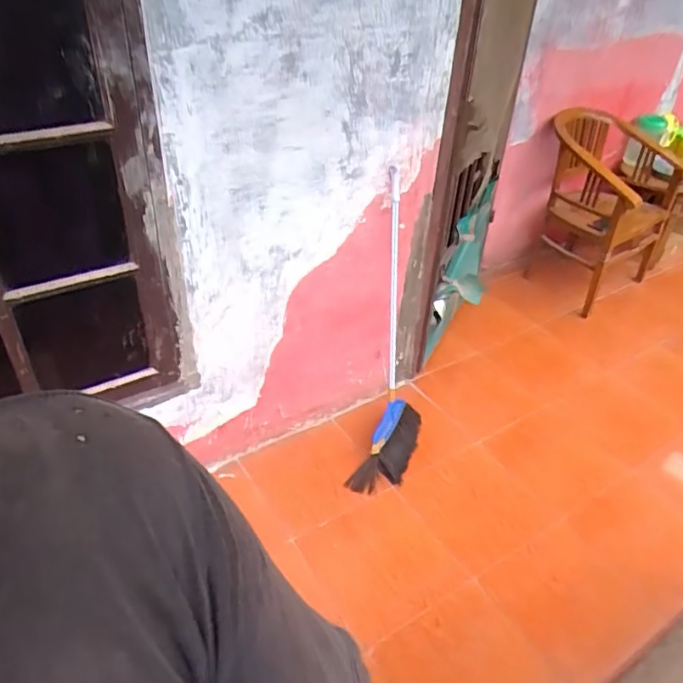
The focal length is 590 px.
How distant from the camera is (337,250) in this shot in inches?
64.83

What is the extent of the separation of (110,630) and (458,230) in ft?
6.594

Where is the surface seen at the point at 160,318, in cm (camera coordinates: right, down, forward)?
(-44.6, -5.7, 143.8)

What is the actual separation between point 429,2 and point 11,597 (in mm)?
1602

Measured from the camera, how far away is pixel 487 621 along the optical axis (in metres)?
1.627

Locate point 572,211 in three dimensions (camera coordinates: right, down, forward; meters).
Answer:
(1.066, -0.603, 2.704)

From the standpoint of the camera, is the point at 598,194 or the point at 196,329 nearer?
the point at 196,329

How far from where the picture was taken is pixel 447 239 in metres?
1.964

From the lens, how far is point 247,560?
0.272 m

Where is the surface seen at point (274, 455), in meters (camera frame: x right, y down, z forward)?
(-0.226, 0.388, 1.986)

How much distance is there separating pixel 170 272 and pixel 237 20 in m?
0.610

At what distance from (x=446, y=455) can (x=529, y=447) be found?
0.320 m

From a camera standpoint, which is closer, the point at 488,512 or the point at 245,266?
the point at 245,266

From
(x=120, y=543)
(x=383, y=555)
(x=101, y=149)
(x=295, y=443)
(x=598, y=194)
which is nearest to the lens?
(x=120, y=543)

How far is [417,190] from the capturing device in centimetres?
173.5

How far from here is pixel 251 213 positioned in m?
1.400

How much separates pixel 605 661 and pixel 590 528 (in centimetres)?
40.9

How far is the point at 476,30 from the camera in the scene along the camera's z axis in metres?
1.826

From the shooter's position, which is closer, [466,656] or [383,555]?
[466,656]

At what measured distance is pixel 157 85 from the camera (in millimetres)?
1099

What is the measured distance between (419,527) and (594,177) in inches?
68.75

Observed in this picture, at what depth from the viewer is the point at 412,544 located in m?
1.774

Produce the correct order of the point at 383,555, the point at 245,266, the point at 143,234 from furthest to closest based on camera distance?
the point at 383,555
the point at 245,266
the point at 143,234
